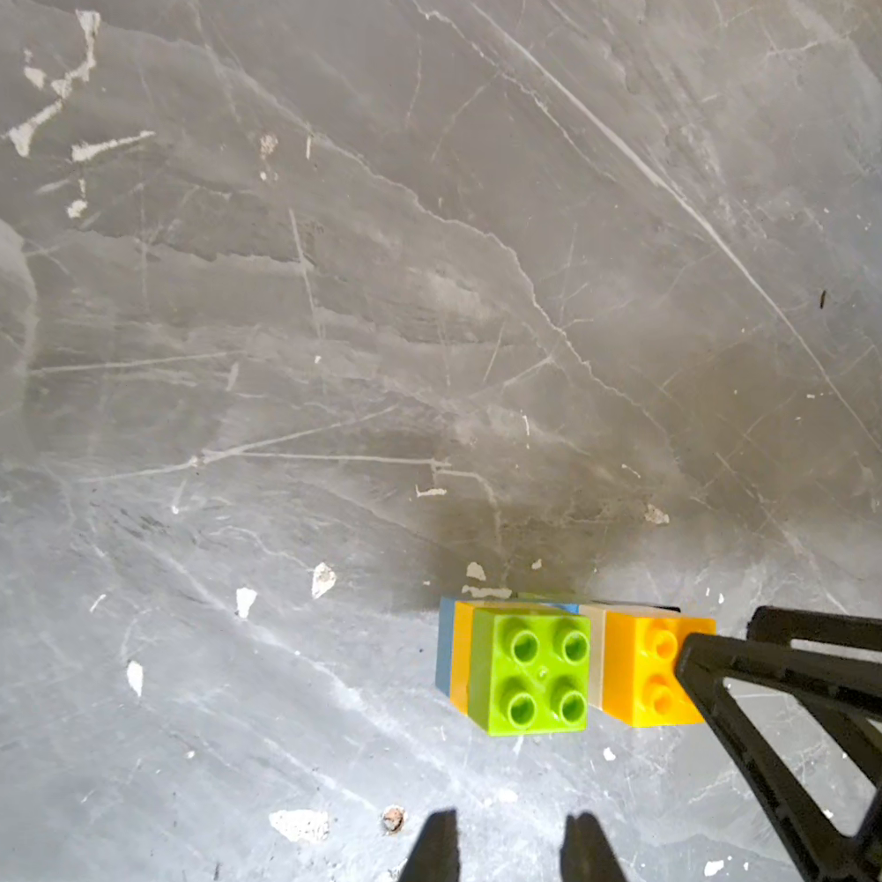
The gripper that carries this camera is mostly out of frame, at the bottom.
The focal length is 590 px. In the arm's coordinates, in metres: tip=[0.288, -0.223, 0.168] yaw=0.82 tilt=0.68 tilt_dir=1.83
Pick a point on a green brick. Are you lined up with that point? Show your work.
Green brick: at (529, 648)
Where the gripper would land if lowered straight down: (350, 681)
Offset right in the image ≈ 0.045 m
Offset up in the image ≈ 0.019 m
Image right, in the arm's axes = (cos(yaw), sin(yaw)) = (cos(0.82), sin(0.82)) = (0.682, 0.731)
Image up, in the arm's axes = (-sin(yaw), cos(yaw)) = (-0.731, 0.682)
Move = offset right × image right + offset up × image up = 0.045 × (0.682, 0.731) + 0.019 × (-0.731, 0.682) = (0.017, 0.046) m
New position = tip + move = (0.288, -0.223) + (0.017, 0.046) = (0.305, -0.177) m
Length of the move = √(0.017² + 0.046²) = 0.049 m
Lined up (within 0.02 m)? 0.049 ≥ 0.02, so no
